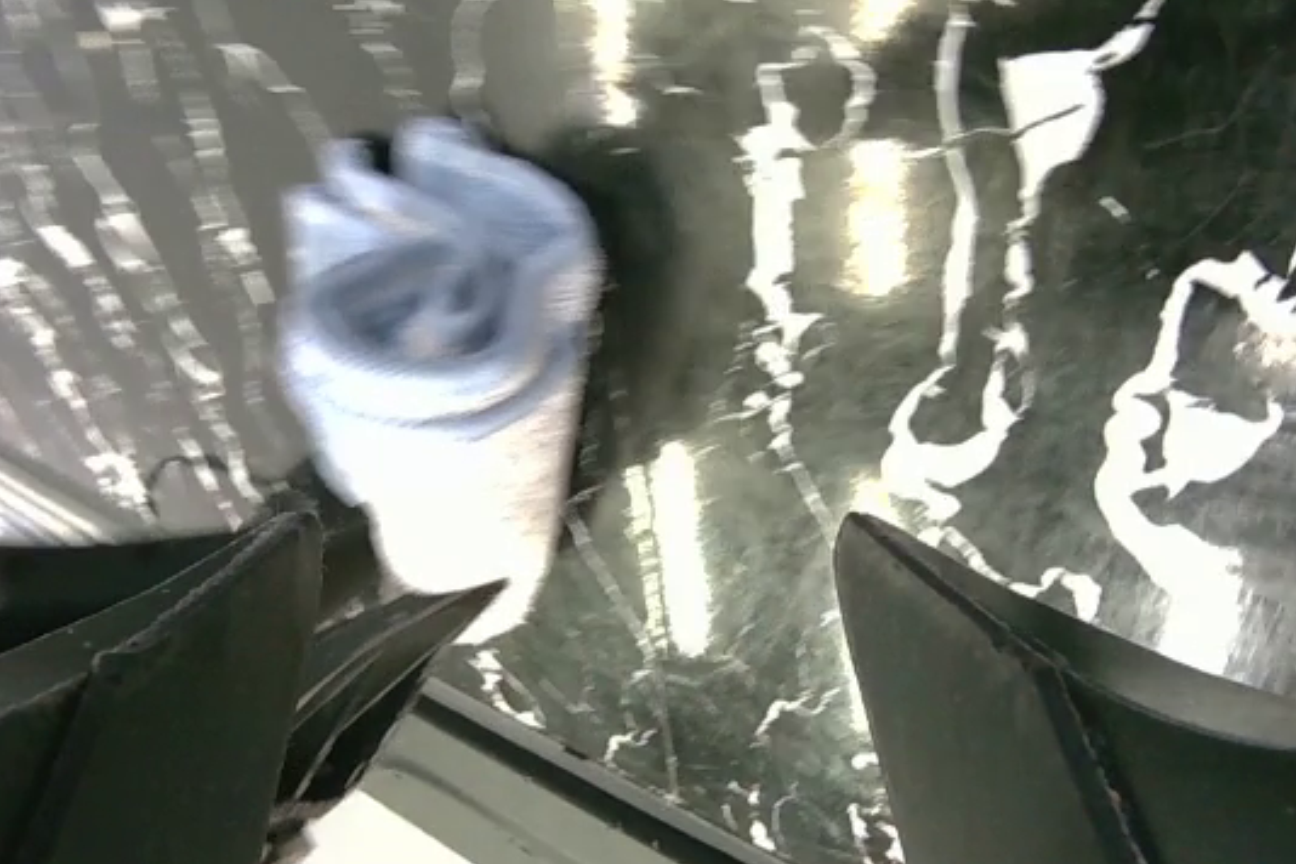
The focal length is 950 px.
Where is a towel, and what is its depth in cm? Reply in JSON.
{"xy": [450, 265], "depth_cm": 21.2}
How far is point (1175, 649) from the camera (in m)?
0.180
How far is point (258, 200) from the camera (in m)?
0.279
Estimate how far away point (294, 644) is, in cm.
13.6
